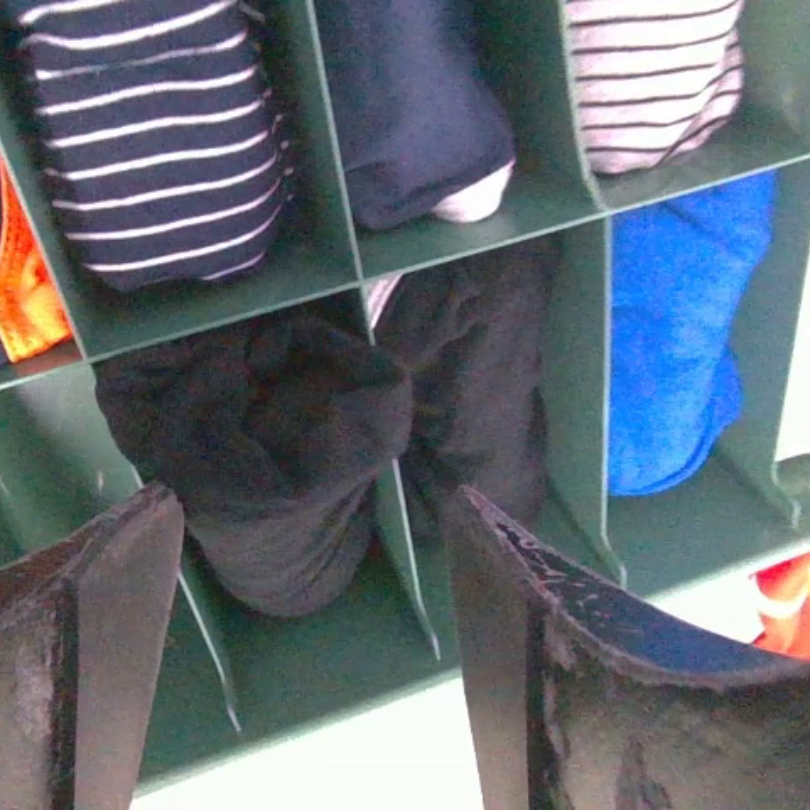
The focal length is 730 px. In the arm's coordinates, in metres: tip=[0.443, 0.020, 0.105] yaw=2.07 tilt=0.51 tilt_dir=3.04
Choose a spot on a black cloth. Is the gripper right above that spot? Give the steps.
Black cloth: at (255, 409)
Spot straight below the gripper: (308, 491)
Offset right in the image ≈ -0.007 m
Offset up in the image ≈ 0.012 m
Image right, in the arm's axes = (cos(yaw), sin(yaw)) = (cos(2.07), sin(2.07)) = (-0.479, 0.878)
Image up, in the arm's axes = (-sin(yaw), cos(yaw)) = (-0.878, -0.479)
Move = offset right × image right + offset up × image up = -0.007 × (-0.479, 0.878) + 0.012 × (-0.878, -0.479) = (-0.007, -0.012) m
Target = tip + move = (0.443, 0.020) + (-0.007, -0.012) = (0.436, 0.008) m
Distance to move = √((-0.007)² + (-0.012)²) = 0.014 m
Lined up (within 0.02 m)? 0.014 < 0.02, so yes
